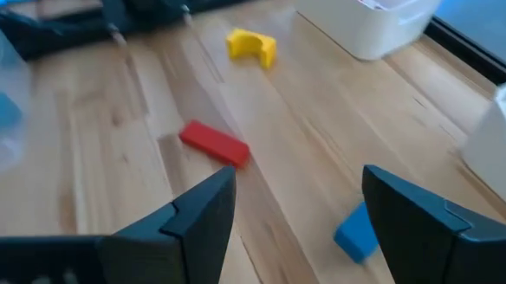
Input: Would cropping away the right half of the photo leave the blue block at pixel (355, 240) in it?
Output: No.
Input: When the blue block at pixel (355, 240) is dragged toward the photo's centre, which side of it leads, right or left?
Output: Left.
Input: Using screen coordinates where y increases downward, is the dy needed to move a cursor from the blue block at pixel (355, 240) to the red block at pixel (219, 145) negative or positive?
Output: Negative.
